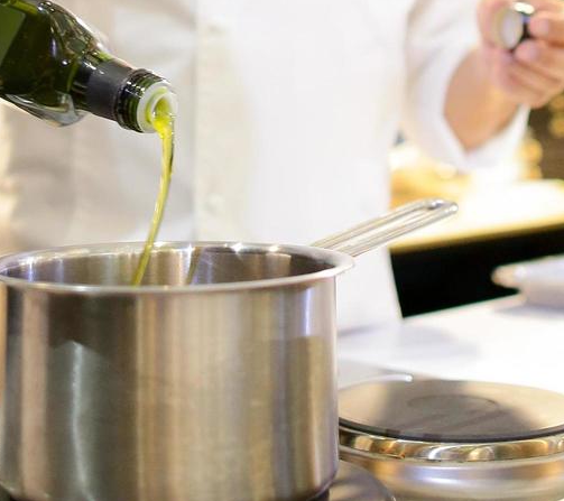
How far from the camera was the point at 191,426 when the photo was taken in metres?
0.59

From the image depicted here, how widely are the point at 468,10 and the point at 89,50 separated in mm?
941

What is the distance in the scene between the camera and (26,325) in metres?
0.62

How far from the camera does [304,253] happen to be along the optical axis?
28.1 inches

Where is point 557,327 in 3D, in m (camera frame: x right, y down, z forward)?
(0.28, 0.08, 1.36)

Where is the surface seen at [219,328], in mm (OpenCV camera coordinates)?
(-29, 36, 592)

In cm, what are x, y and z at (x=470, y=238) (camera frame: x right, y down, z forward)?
(40, -3, 277)

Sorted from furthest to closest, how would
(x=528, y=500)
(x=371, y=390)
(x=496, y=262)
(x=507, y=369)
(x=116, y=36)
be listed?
(x=496, y=262) > (x=116, y=36) > (x=507, y=369) > (x=371, y=390) > (x=528, y=500)

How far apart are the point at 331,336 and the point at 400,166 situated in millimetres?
2501

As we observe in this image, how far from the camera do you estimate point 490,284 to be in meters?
2.90

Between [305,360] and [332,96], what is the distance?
101cm

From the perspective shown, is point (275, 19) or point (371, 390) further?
point (275, 19)

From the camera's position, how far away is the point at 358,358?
1.21 m

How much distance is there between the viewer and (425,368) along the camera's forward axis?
1147 millimetres

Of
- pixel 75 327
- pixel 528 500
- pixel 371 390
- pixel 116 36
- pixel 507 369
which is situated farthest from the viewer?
pixel 116 36

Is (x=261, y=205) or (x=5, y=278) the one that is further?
(x=261, y=205)

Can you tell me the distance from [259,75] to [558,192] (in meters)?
2.12

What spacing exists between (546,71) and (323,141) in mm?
322

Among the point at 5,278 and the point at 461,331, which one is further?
the point at 461,331

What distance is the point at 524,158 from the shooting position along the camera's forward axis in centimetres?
384

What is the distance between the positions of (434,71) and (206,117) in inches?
15.1

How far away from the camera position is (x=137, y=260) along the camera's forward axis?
765 millimetres

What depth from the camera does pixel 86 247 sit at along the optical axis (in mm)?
751
